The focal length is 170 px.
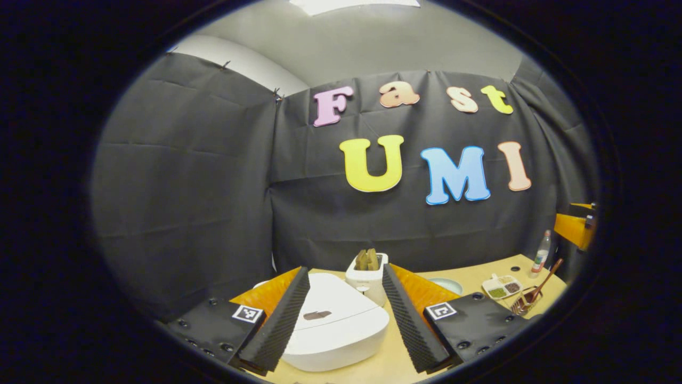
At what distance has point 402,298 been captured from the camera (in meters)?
0.08

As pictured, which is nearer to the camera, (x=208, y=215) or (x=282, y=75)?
(x=208, y=215)

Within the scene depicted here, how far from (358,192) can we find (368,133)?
379 mm

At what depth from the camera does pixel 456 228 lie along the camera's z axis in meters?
0.67

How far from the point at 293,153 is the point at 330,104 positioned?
0.46m

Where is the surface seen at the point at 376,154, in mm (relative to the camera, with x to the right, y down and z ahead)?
(189, -248, 864)

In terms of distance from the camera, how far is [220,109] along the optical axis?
2.339 feet

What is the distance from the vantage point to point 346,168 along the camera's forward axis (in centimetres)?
90.5

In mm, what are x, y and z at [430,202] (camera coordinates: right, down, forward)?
(430, 37, 737)

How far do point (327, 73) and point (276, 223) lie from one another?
2.86 meters

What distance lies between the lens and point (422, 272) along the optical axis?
726 mm

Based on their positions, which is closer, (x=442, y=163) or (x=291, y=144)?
(x=442, y=163)

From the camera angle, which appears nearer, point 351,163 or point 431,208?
point 431,208

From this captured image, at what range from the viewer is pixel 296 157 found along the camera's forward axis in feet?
3.41

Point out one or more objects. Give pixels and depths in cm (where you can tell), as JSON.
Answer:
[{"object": "dark wooden spoon", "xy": [549, 277]}, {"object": "small bottle", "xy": [541, 250]}, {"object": "wire chopstick holder", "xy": [521, 306]}, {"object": "dark panel", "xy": [317, 314]}, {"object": "white rice cooker", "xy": [341, 325]}, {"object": "white toaster", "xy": [368, 276], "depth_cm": 46.2}]

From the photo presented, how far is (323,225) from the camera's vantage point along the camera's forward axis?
0.94 metres

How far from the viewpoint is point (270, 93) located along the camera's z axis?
1.09 metres

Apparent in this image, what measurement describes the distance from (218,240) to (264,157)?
0.67 m
